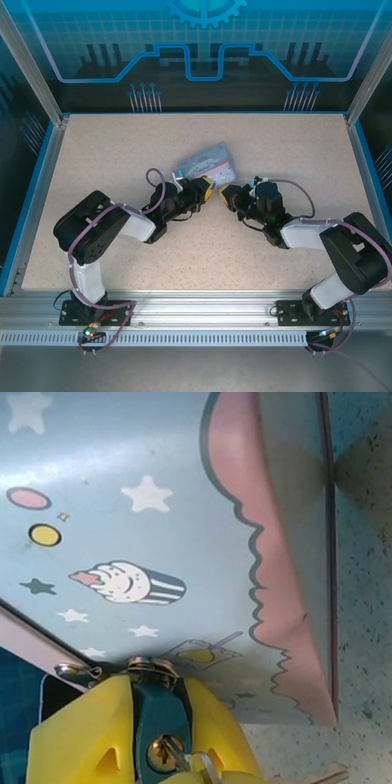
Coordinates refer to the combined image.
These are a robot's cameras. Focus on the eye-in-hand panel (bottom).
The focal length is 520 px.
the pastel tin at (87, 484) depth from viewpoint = 0.07 m.
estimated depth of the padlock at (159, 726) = 0.11 m.
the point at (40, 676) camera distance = 0.75 m.
